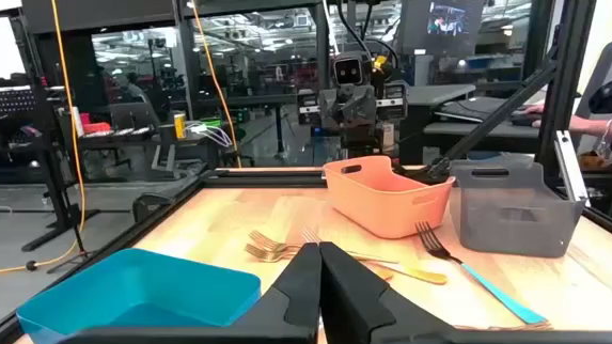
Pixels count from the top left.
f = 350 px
- Estimate the left/right move needed to align the gripper with the orange container at (389,202). (in mm)
- 138 mm right.
- Are the jaws nearer the fork at (434,246) or the blue container at (144,288)?
- The blue container.
- how far forward along the gripper's axis is the orange container at (389,202) relative to the finger tips
(in mm)
- 362 mm.
